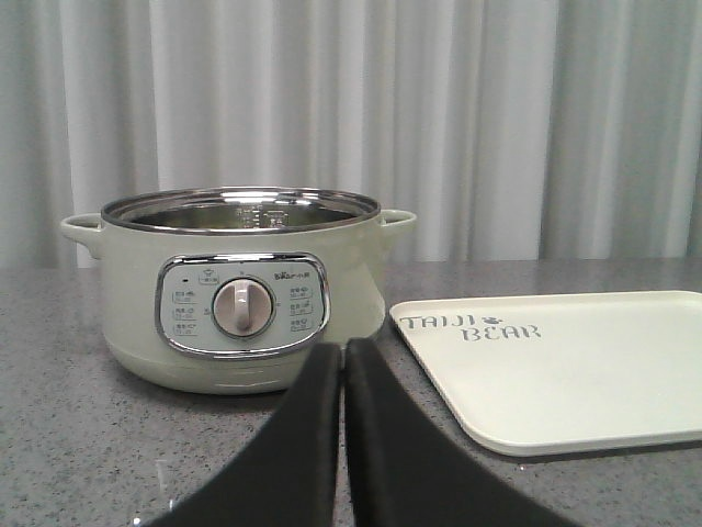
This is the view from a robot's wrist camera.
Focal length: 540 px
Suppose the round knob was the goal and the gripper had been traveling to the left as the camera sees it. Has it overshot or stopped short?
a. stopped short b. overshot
a
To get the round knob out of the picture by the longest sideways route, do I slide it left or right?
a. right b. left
a
